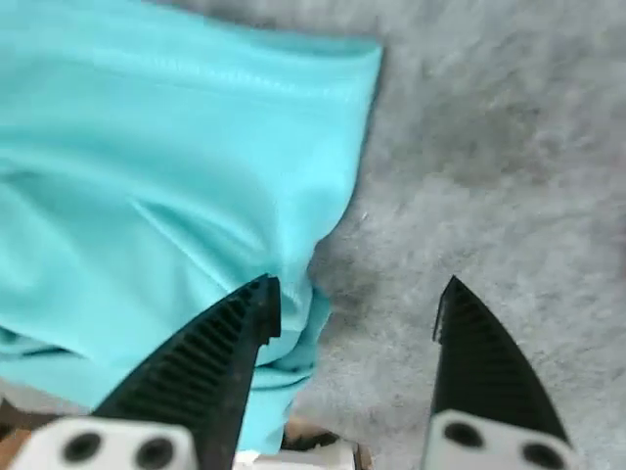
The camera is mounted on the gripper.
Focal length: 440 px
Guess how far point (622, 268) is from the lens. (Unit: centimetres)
Point (622, 268) sits about 16.5 centimetres away.

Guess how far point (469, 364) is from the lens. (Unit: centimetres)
Point (469, 364) sits about 9.4 centimetres away.

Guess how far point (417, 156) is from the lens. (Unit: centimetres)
Point (417, 156) sits about 13.8 centimetres away.

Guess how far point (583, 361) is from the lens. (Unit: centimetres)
Point (583, 361) sits about 20.4 centimetres away.

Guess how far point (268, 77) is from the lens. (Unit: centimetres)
Point (268, 77) sits about 12.4 centimetres away.

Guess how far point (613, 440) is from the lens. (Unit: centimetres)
Point (613, 440) sits about 25.1 centimetres away.

